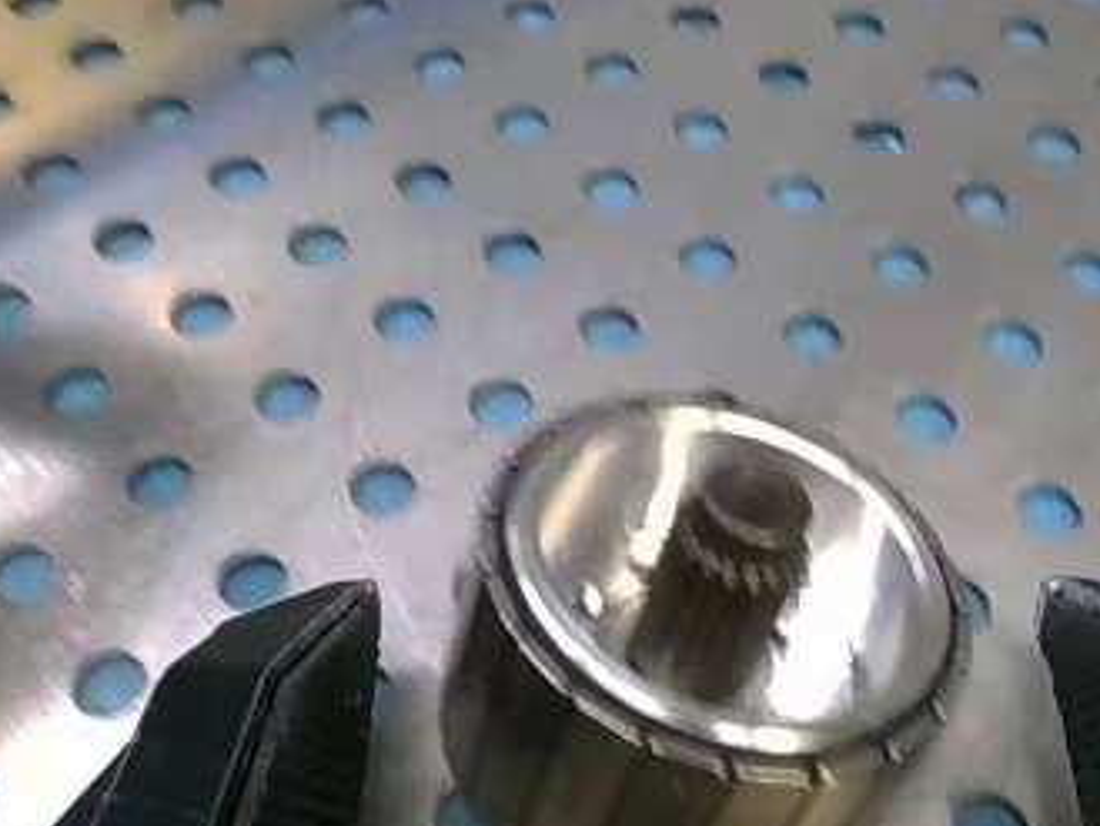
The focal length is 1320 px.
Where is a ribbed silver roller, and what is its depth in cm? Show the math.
Position in the image: (710, 657)
Edges: (475, 578), (905, 764)
Apparent size = √((905 − 475)² + (764 − 578)²) = 469 px
Actual size ≈ 3.1 cm
Distance from the camera = focal length × actual size / apparent size = 1320 × 3.1 / 469 = 8.7 cm
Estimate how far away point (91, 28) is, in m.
0.162
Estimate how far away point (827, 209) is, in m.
0.150
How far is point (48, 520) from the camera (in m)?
0.120
